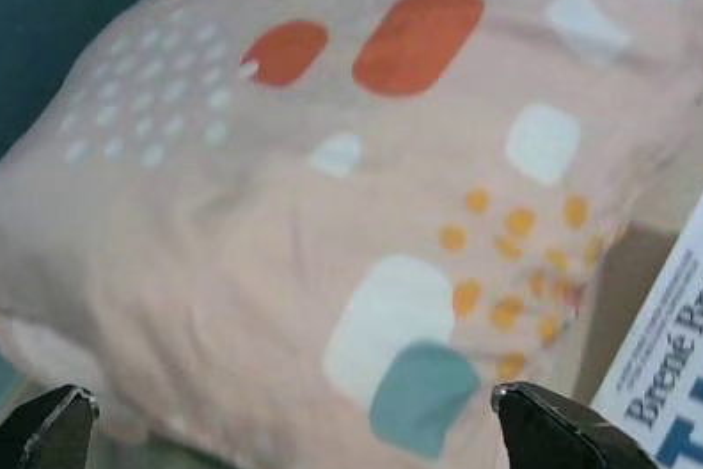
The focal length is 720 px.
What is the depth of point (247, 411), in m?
0.34
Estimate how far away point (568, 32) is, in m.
0.36
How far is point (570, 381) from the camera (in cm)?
38.3
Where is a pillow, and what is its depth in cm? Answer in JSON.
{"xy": [316, 201], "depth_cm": 34.0}
